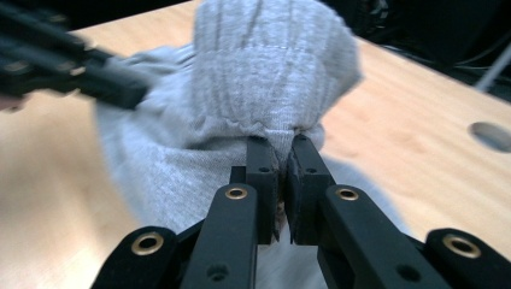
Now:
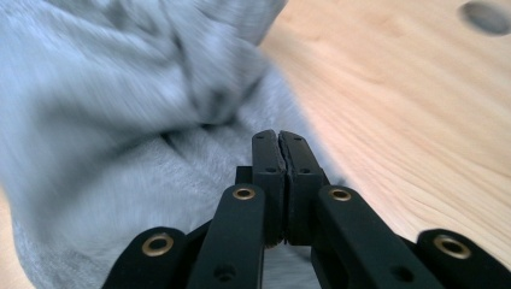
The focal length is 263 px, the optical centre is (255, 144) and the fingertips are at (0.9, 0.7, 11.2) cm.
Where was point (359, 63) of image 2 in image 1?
[392, 177]
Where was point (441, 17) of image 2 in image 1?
[455, 135]
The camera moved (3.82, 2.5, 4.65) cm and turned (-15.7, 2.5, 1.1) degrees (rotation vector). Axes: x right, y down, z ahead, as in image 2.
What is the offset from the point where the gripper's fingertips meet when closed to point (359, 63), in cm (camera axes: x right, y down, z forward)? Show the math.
Same point in image 1: (392, 177)
Lens distortion: small
With the camera's turn undone = (392, 177) rotated by (15.7, -2.5, -1.1) degrees = (378, 102)
Shift in y = 102 − 63 = 39 px
Pixels from centre = 102 − 144 = -42 px
Depth = (focal length × move down − pixels from centre × move ahead) / shift = (263 × 2.5 − (-42) × 4.65) / 39 = (657.5 − (-195.3)) / 39 = 852.8 / 39 = 21.9 cm
Right of the camera ≈ 8.8 cm
Down from the camera ≈ -6.8 cm
From the fingertips = (right, down, depth) − fingertips = (8.8, -6.8, 21.9) − (0.9, 0.7, 11.2) = (7.9, -7.5, 10.7) cm
Is that point where the fingertips would close? no
